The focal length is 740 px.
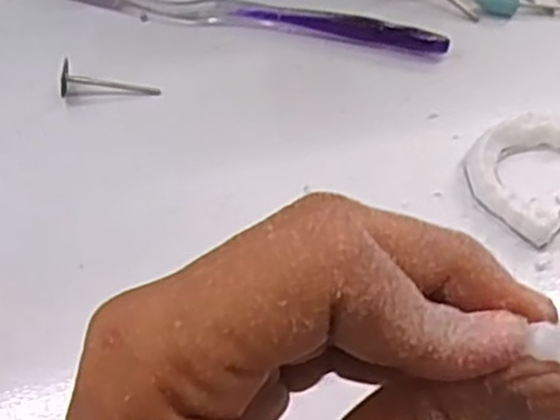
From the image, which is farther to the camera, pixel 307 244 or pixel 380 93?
pixel 380 93

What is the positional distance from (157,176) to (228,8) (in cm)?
9.4

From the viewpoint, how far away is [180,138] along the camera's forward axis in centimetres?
32.3

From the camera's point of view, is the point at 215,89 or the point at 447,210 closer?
the point at 447,210

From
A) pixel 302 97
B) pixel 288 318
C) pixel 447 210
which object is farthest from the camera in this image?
pixel 302 97

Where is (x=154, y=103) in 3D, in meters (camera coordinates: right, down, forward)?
(-0.057, -0.048, 0.332)

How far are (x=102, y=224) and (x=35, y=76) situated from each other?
3.47 inches

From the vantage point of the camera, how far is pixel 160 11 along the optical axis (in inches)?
14.02

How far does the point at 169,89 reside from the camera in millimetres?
335

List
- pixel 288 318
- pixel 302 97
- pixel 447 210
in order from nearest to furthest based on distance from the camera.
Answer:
pixel 288 318, pixel 447 210, pixel 302 97

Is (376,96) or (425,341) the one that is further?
(376,96)

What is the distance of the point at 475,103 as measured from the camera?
0.333 metres

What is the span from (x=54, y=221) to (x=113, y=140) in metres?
0.047

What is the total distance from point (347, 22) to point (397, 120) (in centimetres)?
5.6

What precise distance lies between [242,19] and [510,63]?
0.403 feet

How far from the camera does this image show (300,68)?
13.38 inches

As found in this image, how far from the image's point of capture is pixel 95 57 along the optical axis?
1.126ft

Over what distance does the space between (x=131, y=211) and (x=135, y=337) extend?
170 mm

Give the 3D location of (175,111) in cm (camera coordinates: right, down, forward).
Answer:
(-4.7, -4.4, 33.1)

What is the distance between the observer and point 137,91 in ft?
1.097

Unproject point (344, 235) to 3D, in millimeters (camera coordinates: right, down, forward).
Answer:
(12, 5, 138)

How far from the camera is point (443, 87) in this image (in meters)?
0.336

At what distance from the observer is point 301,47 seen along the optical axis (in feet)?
1.130
